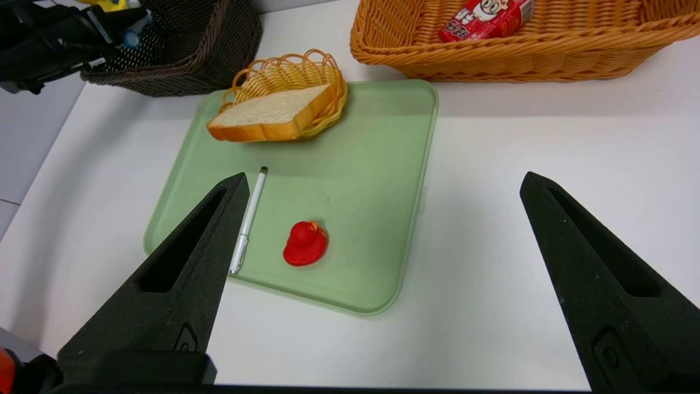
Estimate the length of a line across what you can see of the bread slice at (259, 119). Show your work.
Actual size ≈ 13.3 cm
Edges: (207, 128), (323, 109)
Size in the image = √((323 − 207)² + (128 − 109)²) = 118 px
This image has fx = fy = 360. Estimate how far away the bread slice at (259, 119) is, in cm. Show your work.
Distance from the camera = focal length × actual size ÷ size in the image = 360 × 13.3 ÷ 118 = 40.6 cm
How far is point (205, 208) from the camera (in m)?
0.096
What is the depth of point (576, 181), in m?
0.311
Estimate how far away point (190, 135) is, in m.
0.547
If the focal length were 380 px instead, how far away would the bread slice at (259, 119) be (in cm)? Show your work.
Distance from the camera = focal length × actual size ÷ size in the image = 380 × 13.3 ÷ 118 = 42.8 cm
